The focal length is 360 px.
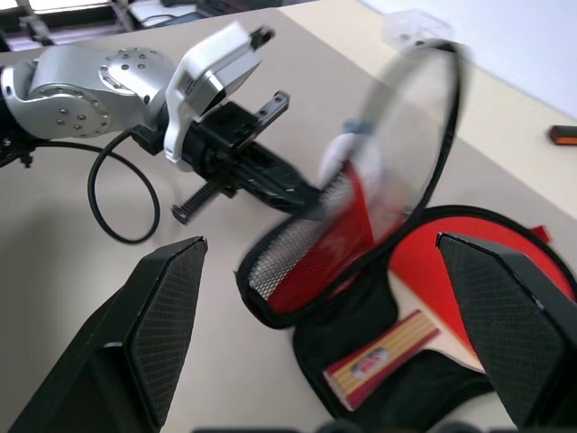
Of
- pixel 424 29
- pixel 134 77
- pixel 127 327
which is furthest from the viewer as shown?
pixel 424 29

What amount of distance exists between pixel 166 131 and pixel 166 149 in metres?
0.016

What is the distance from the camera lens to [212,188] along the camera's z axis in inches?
10.38

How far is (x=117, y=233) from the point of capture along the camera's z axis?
1.122 ft

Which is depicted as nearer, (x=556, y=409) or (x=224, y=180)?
(x=556, y=409)

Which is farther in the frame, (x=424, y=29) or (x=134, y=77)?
(x=424, y=29)

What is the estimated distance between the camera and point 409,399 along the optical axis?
266 millimetres

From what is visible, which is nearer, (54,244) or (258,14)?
(54,244)

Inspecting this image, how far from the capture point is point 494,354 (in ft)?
0.258

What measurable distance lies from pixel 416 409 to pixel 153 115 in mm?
295

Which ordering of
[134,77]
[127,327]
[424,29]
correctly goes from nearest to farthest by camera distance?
[127,327] < [134,77] < [424,29]

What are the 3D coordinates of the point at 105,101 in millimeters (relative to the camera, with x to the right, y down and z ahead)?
(-129, -83, 256)

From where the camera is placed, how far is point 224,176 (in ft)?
0.840

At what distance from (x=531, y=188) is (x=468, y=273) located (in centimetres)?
42.3

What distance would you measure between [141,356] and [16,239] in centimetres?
35.5

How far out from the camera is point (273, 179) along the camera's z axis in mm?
241

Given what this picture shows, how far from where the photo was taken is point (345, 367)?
27.7 cm

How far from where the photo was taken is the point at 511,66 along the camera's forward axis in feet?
1.920

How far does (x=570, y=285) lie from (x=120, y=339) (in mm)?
400

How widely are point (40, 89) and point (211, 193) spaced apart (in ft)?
0.450

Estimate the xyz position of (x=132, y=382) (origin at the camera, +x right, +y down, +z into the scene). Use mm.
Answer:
(-27, 30, 63)

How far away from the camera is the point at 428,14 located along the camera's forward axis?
67.1 cm

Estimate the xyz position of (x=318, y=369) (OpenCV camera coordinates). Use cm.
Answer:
(2.7, 11.9, 27.4)
